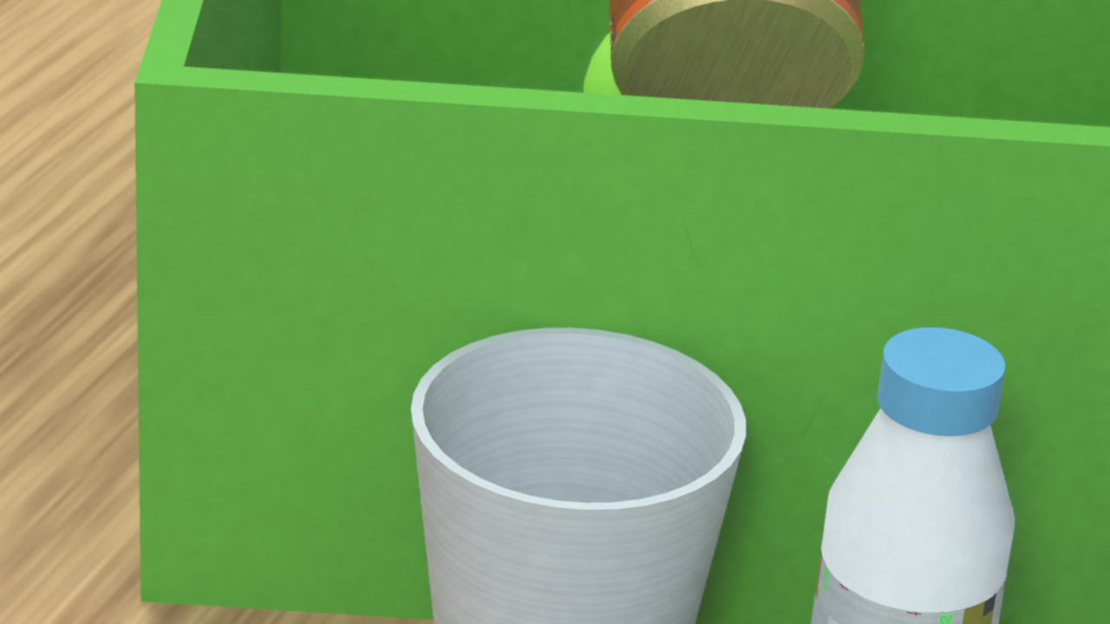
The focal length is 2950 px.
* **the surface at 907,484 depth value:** 72.6 cm
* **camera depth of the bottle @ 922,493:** 72.6 cm
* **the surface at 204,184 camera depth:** 79.5 cm
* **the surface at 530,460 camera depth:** 82.5 cm
